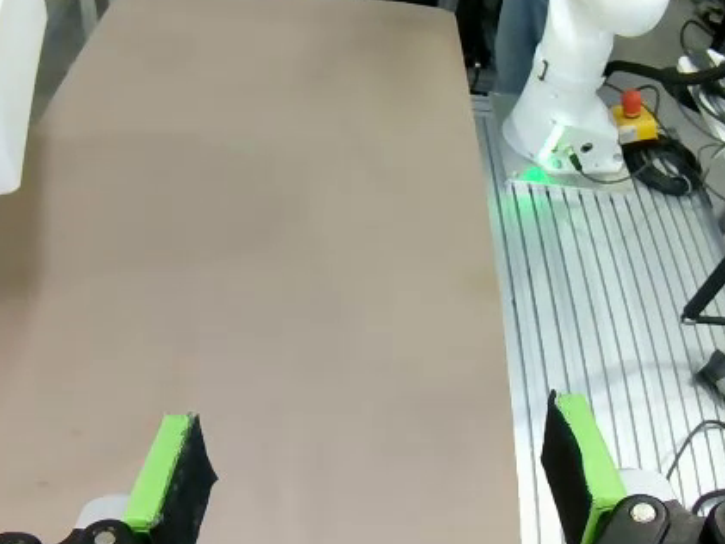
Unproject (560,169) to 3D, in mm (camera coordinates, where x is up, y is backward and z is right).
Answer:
(170, -1022, 339)

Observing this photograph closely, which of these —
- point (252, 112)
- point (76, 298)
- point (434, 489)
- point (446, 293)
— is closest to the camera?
point (434, 489)

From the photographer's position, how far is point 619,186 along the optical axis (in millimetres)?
1045

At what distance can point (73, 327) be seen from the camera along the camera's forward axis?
58.7cm

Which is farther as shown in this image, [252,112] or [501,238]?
[501,238]

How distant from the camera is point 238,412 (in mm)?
563

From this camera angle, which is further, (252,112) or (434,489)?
(252,112)

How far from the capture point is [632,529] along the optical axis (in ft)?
0.29

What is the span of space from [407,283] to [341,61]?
411 mm

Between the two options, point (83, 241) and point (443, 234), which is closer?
point (83, 241)

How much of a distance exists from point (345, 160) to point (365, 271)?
0.17 meters

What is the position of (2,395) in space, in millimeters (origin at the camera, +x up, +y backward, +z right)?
(-125, -527, -344)

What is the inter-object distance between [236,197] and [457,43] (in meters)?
0.50

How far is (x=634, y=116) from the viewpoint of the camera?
41.71 inches

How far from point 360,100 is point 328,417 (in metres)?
0.47

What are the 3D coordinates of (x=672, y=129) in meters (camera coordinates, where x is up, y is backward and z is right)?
(0.281, -1.160, 0.643)

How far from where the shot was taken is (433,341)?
0.64 meters

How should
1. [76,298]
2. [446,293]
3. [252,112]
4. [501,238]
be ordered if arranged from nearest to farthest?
[76,298] → [446,293] → [252,112] → [501,238]

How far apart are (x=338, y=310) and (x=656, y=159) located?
2.564 ft

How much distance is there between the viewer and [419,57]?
0.95m

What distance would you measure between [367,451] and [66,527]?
0.28 m

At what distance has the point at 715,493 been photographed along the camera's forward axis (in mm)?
705

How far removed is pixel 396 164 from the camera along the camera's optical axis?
78.9 cm
